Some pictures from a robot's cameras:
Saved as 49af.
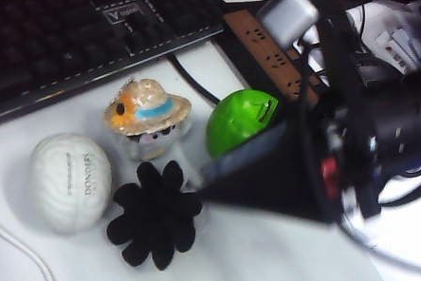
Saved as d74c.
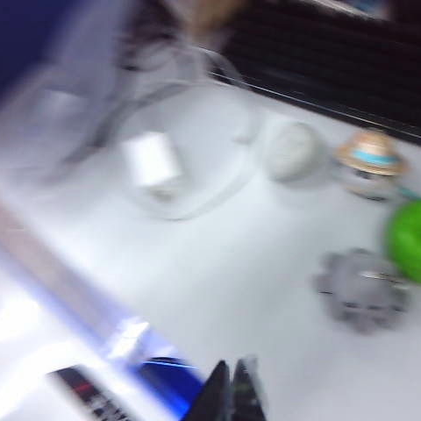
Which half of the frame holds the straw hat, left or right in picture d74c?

Right

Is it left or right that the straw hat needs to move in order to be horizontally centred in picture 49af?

Right

